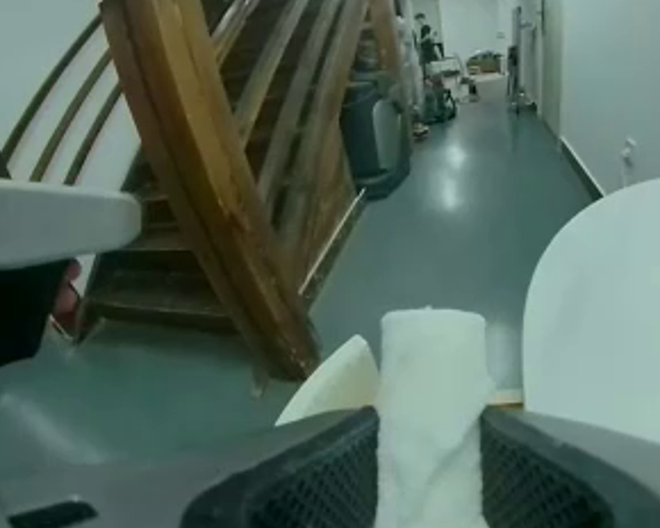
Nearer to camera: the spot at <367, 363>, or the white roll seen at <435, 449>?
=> white roll seen at <435, 449>
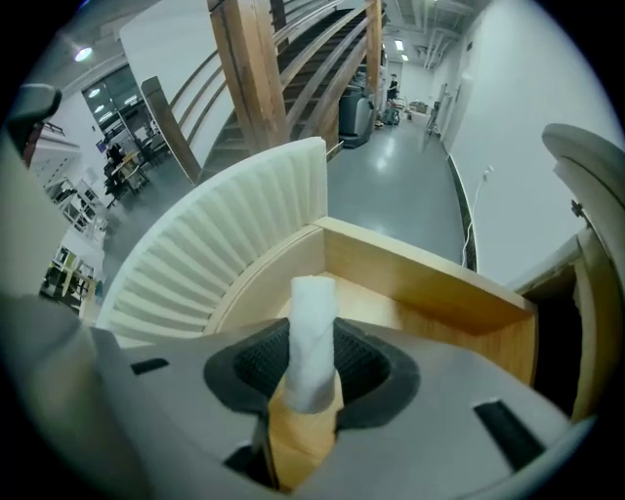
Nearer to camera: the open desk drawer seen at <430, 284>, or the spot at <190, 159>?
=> open desk drawer seen at <430, 284>
